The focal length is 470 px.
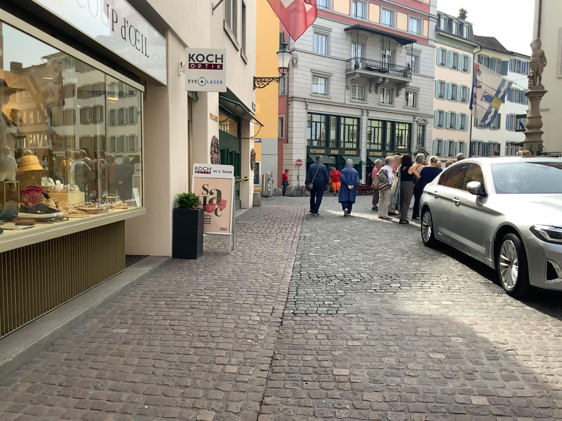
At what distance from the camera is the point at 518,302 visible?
14.5ft

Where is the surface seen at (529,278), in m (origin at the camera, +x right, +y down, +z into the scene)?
(2.36, 0.63, 4.36)

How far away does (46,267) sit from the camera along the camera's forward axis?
367 centimetres

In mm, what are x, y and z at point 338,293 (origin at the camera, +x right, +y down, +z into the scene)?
(640, 863, 4844)

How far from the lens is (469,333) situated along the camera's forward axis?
3.64m

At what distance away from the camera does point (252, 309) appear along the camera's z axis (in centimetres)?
439

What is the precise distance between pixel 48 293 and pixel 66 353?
693 mm

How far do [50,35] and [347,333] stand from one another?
328 centimetres

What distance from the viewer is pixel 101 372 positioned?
299 centimetres

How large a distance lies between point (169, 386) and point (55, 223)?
160cm

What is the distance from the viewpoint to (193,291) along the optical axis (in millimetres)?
4879

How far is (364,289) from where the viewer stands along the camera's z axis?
4.96m

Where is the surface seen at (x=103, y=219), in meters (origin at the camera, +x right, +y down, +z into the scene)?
(-1.57, 0.08, 4.22)

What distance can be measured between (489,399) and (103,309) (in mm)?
3198

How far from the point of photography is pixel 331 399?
107 inches

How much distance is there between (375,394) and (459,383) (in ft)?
1.73

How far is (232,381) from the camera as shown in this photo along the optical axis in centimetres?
295
